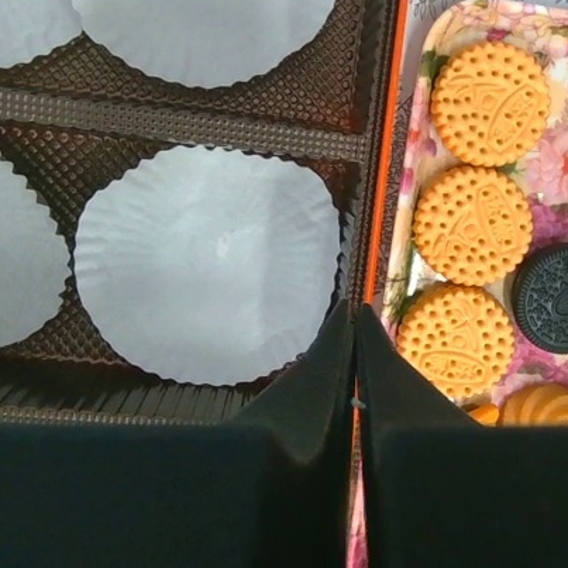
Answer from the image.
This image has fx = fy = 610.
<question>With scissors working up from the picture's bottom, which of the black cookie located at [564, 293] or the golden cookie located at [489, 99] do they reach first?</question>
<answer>the black cookie</answer>
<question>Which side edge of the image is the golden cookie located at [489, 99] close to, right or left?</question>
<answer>right</answer>
